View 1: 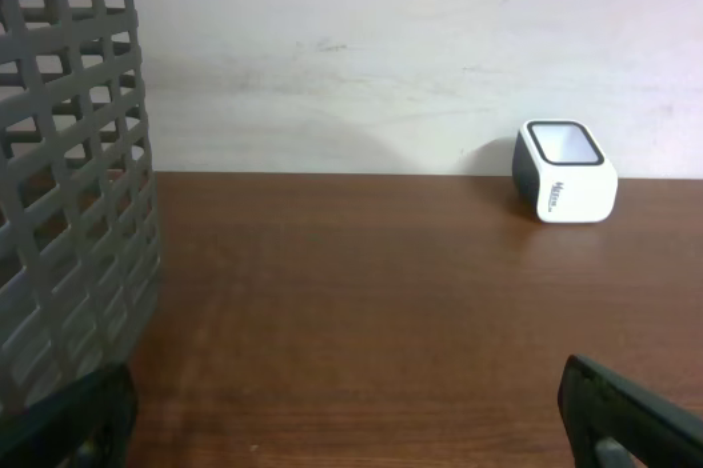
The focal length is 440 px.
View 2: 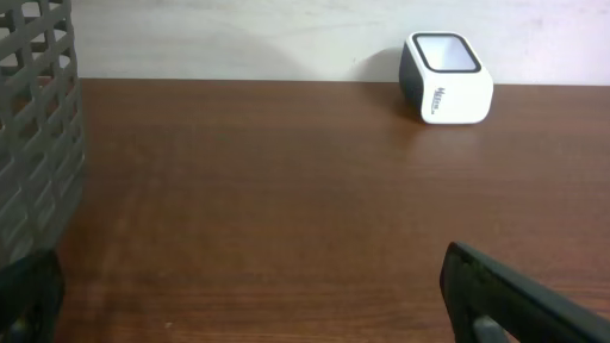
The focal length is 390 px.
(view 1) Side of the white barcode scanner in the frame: right.
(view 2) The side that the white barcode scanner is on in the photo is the right.
